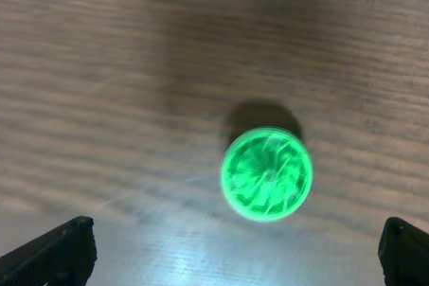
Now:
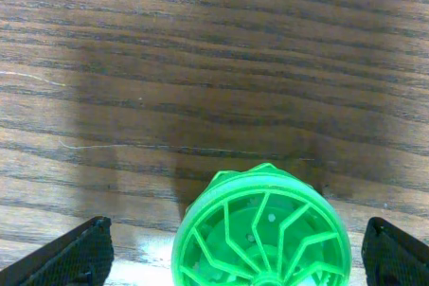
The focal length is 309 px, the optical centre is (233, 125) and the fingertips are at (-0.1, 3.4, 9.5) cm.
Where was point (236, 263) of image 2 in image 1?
[253, 170]
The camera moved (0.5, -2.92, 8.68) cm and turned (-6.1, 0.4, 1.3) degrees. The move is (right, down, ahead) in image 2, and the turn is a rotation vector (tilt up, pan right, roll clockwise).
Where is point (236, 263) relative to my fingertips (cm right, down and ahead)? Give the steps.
Same point in image 1: (253, 170)
Lens distortion: small
Corrected for the turn = (253, 170) rotated by (6.1, -0.4, -1.3) degrees = (251, 136)
Shift in y = 136 - 263 = -127 px
Pixels from centre = 136 - 125 = 11 px
Depth = (focal length × move down - pixels from centre × move ahead) / shift = (309 × (-2.92) - 11 × 8.68) / (-127) = (-902.28 - 95.48) / (-127) = -997.76 / (-127) = 7.9 cm
Right of the camera = (x - centre x) × depth / focal length = (236 - 233) × 7.9 / 309 = 0.1 cm
Down from the camera = (y - centre y) × depth / focal length = (263 - 125) × 7.9 / 309 = 3.5 cm
Offset = (right, down, depth) - fingertips = (0.1, 3.5, 7.9) - (-0.1, 3.4, 9.5) = (0.2, 0.1, -1.6) cm
Between the fingers? yes
